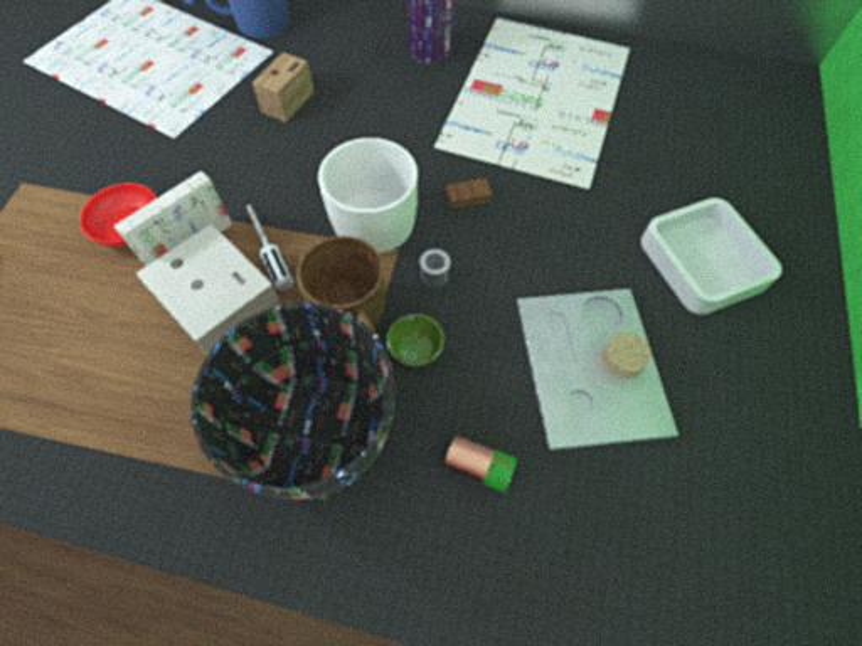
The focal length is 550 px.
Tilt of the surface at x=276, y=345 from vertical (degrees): 11
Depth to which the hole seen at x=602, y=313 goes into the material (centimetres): 0.7
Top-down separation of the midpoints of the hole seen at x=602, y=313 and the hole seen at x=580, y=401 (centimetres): 10.9
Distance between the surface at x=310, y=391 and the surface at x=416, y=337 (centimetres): 12.6
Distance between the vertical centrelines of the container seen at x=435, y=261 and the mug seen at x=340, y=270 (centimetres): 10.5
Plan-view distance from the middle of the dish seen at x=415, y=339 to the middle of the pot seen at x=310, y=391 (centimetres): 13.3
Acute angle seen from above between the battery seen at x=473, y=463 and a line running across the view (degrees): 23
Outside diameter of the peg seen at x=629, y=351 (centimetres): 4.5
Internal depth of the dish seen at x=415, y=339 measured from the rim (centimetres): 2.2
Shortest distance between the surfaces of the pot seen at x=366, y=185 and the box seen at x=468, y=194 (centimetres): 4.6
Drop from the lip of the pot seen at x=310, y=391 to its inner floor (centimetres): 10.6
